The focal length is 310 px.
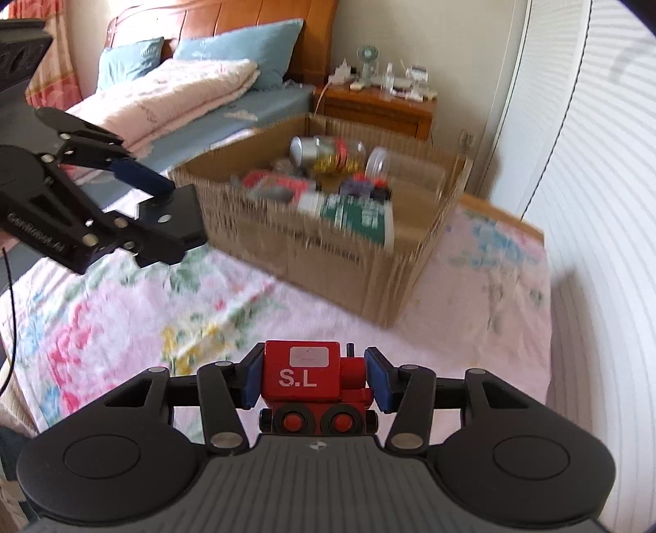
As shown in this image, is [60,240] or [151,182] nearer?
[60,240]

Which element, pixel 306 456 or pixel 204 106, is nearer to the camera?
pixel 306 456

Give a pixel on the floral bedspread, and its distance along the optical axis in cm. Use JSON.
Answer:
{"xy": [122, 311], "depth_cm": 24.4}

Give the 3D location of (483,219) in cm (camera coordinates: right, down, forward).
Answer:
(22.4, -8.5, 36.7)

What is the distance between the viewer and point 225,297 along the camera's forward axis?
10.33 inches

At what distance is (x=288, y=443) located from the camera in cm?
5.6

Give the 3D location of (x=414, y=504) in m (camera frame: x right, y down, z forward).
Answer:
(0.016, 0.036, 0.038)

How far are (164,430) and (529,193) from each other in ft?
2.81

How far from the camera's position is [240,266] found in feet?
0.94

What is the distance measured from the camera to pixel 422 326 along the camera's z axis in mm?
250

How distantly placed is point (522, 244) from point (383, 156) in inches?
8.55

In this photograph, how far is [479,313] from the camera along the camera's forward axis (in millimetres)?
260

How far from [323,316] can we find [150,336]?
15.0 centimetres

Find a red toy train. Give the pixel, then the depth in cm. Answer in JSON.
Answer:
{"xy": [311, 376], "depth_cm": 10.9}

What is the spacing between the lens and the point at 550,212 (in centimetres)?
50.3

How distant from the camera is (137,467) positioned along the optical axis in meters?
0.04

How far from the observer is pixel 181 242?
0.17 metres

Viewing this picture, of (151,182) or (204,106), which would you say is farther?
(204,106)

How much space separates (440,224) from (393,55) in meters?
1.37

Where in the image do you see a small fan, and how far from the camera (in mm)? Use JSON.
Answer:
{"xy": [366, 61], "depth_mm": 1054}
